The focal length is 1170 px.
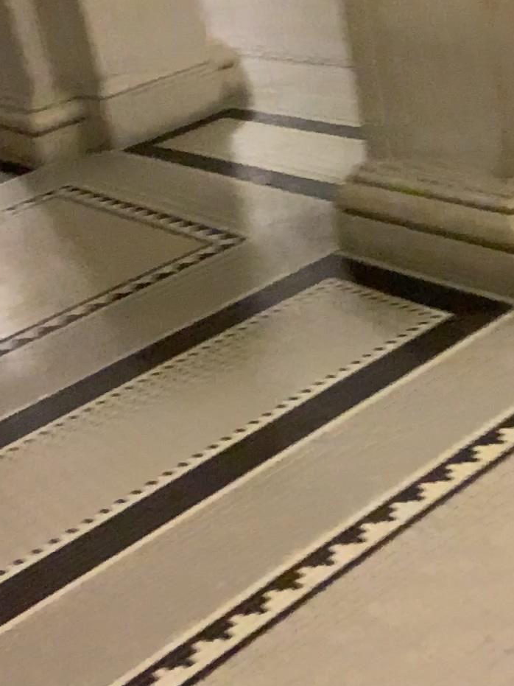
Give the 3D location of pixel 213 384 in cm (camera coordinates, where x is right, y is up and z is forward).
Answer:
(-10, -10, 293)

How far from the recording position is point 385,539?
224 centimetres

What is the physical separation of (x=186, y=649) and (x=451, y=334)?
1.16 m

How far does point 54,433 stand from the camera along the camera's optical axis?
9.44ft

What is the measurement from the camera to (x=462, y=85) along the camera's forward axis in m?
2.96

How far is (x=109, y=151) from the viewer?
16.2ft

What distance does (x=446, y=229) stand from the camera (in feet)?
10.1

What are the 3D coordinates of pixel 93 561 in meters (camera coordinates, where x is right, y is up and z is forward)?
(-0.32, -0.42, 2.37)

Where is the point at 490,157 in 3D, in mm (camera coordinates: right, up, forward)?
(615, 488, 3041)

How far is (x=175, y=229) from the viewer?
3.94m

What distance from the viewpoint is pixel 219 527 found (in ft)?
7.84

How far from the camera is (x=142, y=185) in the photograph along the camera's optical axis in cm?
445

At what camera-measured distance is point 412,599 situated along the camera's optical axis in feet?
6.81
